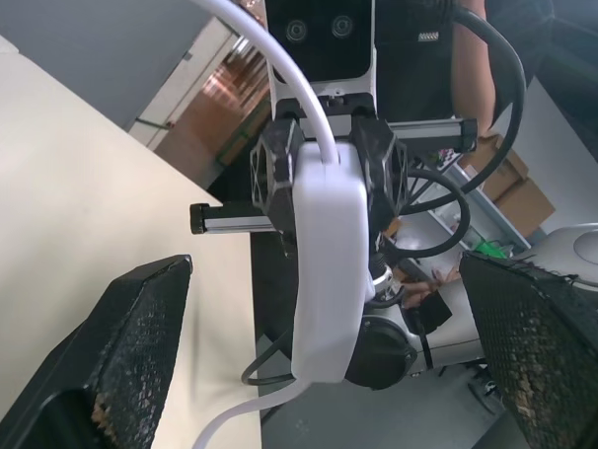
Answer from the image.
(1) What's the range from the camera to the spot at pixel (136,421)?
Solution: 0.065 m
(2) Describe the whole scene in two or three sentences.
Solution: A smooth white device with a white cord at each end is in the middle of the view, in front of a black and silver robotic gripper. A pale tabletop fills the left side, and dark textured gripper fingers show at the lower left and right edges. Behind them are a white robot arm, black cables, a grey floor and shelves holding cardboard boxes.
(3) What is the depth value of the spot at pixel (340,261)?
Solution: 0.082 m
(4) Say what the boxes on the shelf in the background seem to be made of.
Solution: Brown cardboard
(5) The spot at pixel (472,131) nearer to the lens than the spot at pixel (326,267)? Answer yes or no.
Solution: no
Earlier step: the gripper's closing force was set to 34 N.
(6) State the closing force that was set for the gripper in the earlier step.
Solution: 34 N
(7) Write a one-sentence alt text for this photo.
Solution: A wrist-camera view of a white device with cords at both ends in front of another robotic gripper, beside a pale tabletop.
